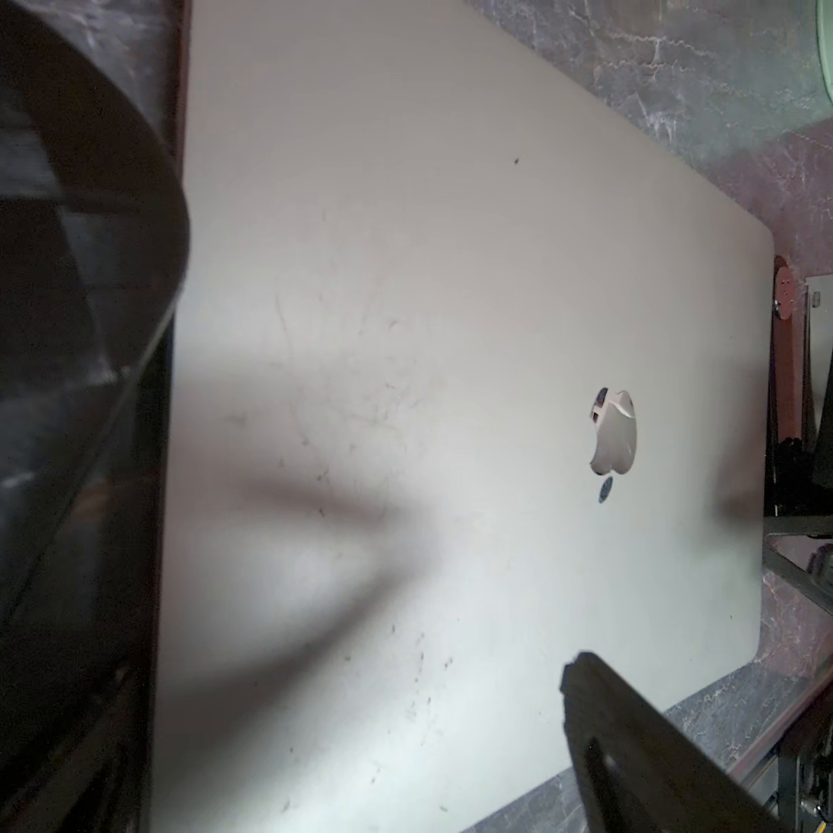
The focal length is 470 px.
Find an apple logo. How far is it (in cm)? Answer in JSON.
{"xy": [614, 409], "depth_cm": 16.7}
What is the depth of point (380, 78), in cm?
11.0
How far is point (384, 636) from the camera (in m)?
0.12
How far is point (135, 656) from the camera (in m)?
0.10
